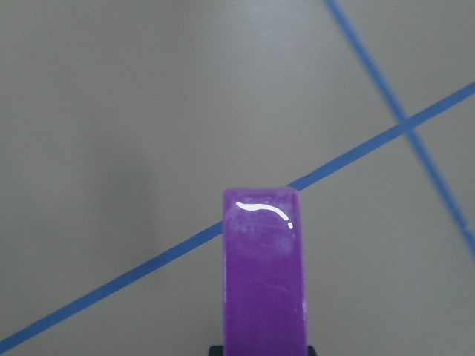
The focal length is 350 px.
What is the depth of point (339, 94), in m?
0.317
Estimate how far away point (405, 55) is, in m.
0.321
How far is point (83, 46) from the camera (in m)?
0.321
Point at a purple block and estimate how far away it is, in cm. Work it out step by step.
Pixel: (264, 287)
Opposite edges: (224, 273), (302, 272)
Span in the image = √((302 − 224)² + (273 − 272)²) = 78 px
Real span ≈ 3.1 cm
Depth = focal length × real span / span in the image = 350 × 3.1 / 78 = 13.9 cm
